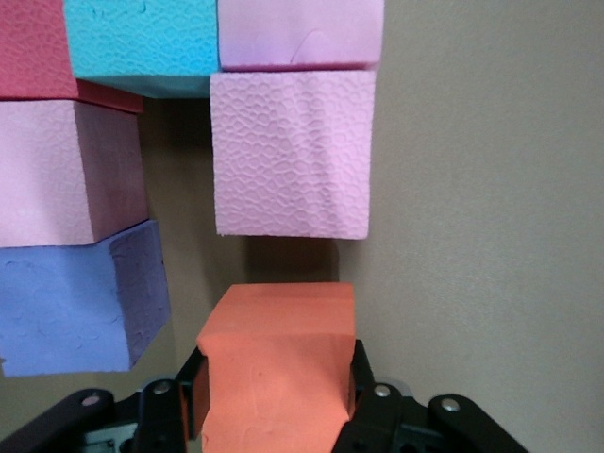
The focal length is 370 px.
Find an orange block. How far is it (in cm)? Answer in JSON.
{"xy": [277, 342], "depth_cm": 13.5}
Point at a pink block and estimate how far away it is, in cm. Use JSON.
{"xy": [293, 131], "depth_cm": 13.1}
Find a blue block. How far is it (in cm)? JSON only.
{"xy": [85, 307], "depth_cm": 16.2}
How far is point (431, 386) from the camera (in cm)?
21.2
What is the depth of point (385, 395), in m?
0.11
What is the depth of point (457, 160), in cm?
18.4
